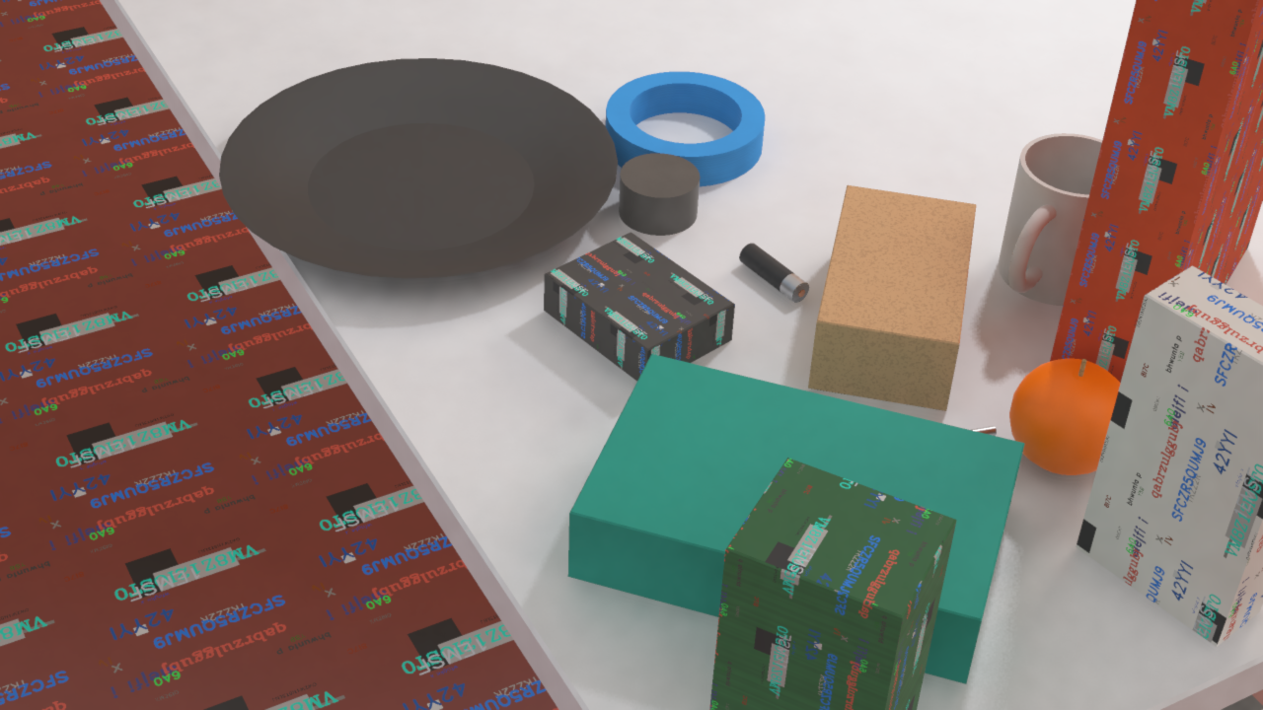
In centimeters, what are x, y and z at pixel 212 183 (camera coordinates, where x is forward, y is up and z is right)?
(234.9, 22.1, -54.2)

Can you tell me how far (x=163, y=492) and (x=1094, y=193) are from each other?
1232 millimetres

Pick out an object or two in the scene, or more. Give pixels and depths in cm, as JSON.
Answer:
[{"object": "cylinder", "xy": [658, 193], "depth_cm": 113.9}, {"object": "box", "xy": [637, 305], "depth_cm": 105.1}]

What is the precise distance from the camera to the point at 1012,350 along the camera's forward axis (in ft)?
3.534

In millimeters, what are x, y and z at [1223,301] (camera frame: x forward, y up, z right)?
(842, 25, 274)

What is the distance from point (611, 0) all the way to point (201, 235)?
102.5cm

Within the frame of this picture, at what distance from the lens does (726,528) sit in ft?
2.913

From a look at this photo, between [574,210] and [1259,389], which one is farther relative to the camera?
[574,210]

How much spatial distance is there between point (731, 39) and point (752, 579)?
2.218 ft

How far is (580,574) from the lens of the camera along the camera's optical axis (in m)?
0.918

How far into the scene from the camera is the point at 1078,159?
1.121 metres

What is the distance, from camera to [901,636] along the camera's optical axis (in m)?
0.740

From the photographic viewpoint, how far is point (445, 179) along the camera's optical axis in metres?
1.186

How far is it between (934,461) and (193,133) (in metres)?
0.596

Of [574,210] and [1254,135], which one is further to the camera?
[574,210]

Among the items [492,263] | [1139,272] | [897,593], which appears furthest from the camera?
[492,263]

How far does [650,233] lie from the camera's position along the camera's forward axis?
45.39 inches

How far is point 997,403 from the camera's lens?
1.039m
